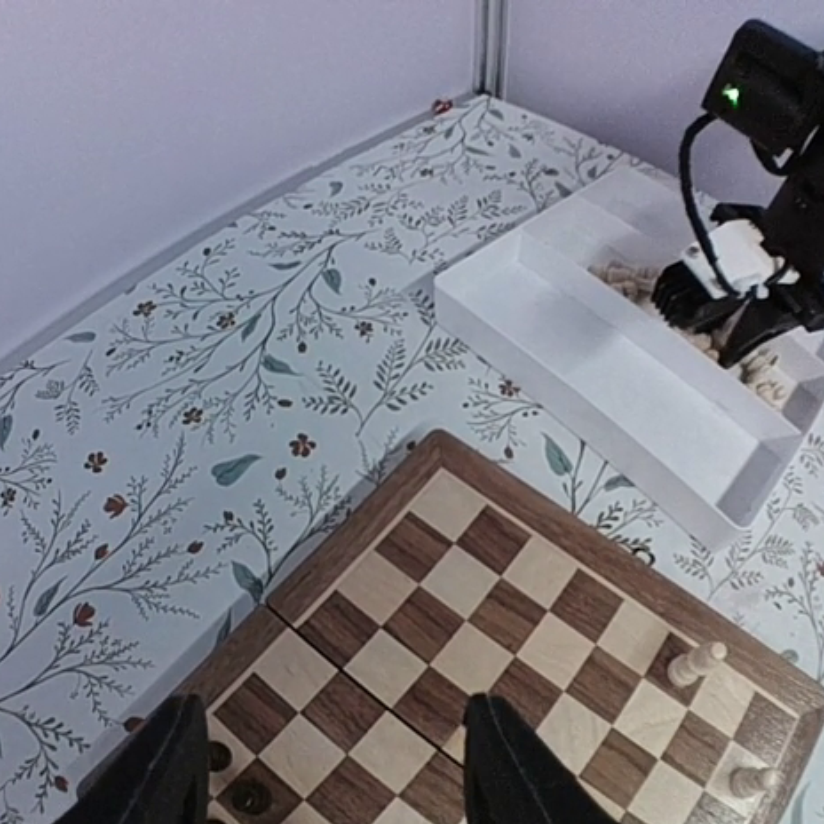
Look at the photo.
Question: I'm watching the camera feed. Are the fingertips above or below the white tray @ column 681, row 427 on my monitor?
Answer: Below.

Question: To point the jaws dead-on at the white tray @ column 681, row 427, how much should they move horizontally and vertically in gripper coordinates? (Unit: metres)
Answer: Right 0.23 m / down 0.07 m.

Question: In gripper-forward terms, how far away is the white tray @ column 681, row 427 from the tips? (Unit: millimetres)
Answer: 262 mm.

